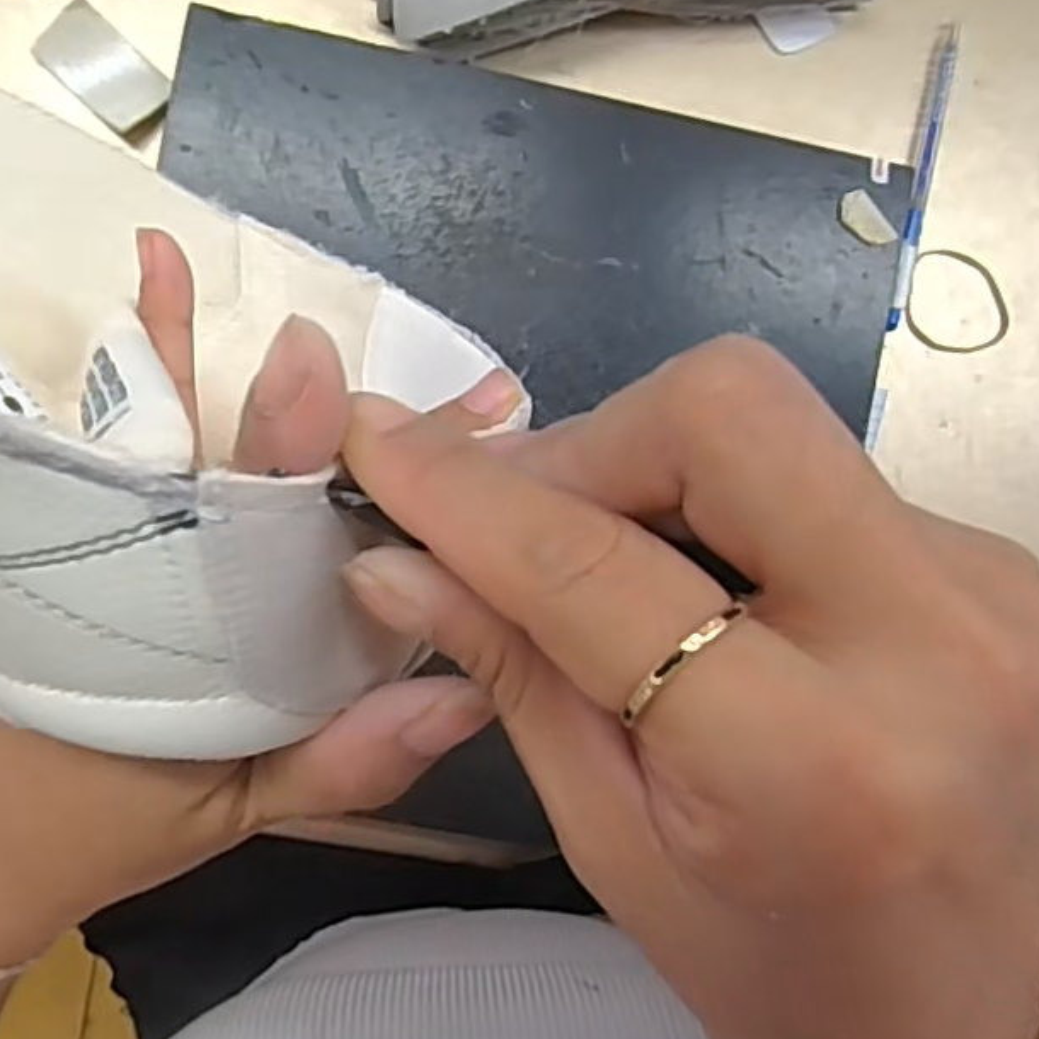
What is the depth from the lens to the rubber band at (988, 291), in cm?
43.4
